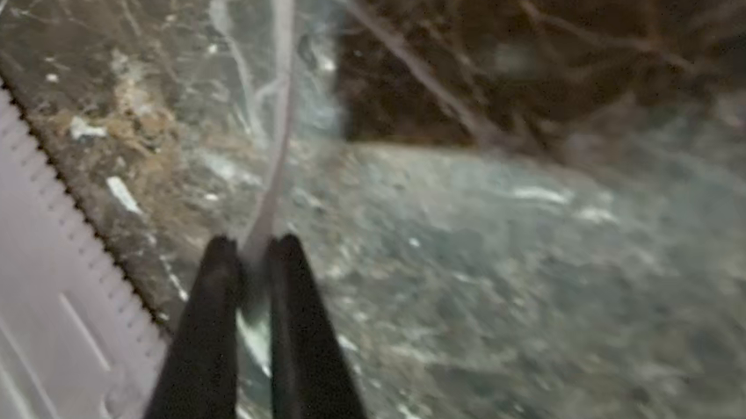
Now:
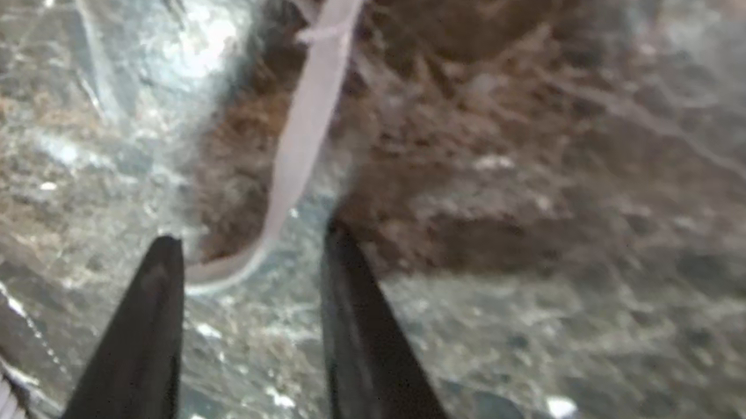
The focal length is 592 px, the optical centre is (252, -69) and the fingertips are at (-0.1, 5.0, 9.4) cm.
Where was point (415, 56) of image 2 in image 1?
[512, 113]
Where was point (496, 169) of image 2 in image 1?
[598, 221]
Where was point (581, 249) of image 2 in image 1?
[691, 308]
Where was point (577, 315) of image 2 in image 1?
[697, 376]
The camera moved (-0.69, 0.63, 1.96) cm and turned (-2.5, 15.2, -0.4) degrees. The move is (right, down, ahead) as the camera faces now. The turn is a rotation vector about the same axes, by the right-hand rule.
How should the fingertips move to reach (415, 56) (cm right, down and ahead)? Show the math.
Match in image 1: (512, 113)
Lens distortion: small
With the camera's turn undone = (512, 113) rotated by (2.5, -15.2, 0.4) degrees = (338, 74)
Disparity in x = 338 − 415 = -77 px
Pixels from centre = 338 − 252 = 86 px
Depth = (focal length × move right − pixels from centre × move ahead) / disparity = (592 × (-0.69) − 86 × 1.96) / (-77) = (-408.48 − 168.56) / (-77) = -577.04 / (-77) = 7.5 cm
Right of the camera = (x − centre x) × depth / focal length = (415 − 252) × 7.5 / 592 = 2.1 cm
Down from the camera = (y − centre y) × depth / focal length = (56 − (-69)) × 7.5 / 592 = 1.6 cm
Offset = (right, down, depth) − fingertips = (2.1, 1.6, 7.5) − (-0.1, 5.0, 9.4) = (2.2, -3.4, -1.9) cm
Would the fingertips close on that exact spot? no
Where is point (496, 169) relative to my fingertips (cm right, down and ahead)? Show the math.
Match in image 1: (598, 221)
Lens distortion: small
With the camera's turn undone = (598, 221) rotated by (2.5, -15.2, 0.4) degrees = (406, 163)
Disparity in x = 406 − 496 = -90 px
Pixels from centre = 406 − 252 = 154 px
Depth = (focal length × move right − pixels from centre × move ahead) / disparity = (592 × (-0.69) − 154 × 1.96) / (-90) = (-408.48 − 301.84) / (-90) = -710.32 / (-90) = 7.9 cm
Right of the camera ≈ 3.3 cm
Down from the camera ≈ 3.0 cm
Offset = (right, down, depth) − fingertips = (3.3, 3.0, 7.9) − (-0.1, 5.0, 9.4) = (3.4, -2.0, -1.5) cm
Would the fingertips close on that exact spot? no
